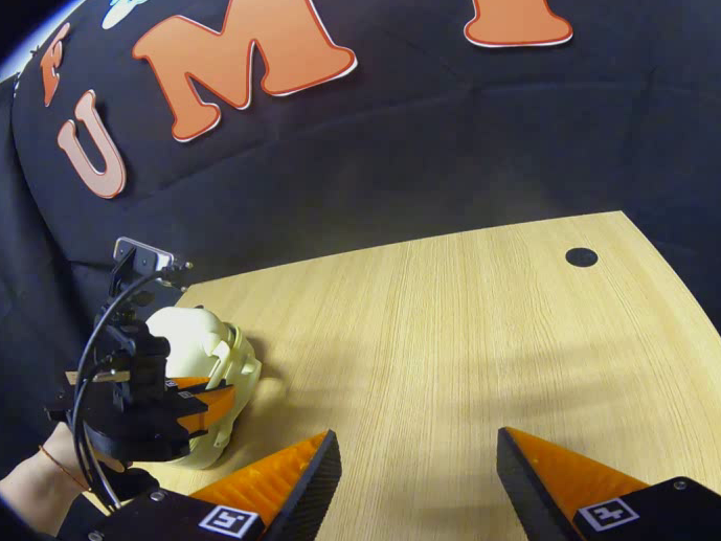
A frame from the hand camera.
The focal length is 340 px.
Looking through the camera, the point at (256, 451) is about 15.4 inches away.
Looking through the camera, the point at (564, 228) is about 21.2 inches away.
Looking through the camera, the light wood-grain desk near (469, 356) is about 16.0 inches away.
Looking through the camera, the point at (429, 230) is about 25.3 inches away.
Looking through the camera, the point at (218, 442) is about 14.4 inches away.
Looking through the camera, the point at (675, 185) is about 16.1 inches away.
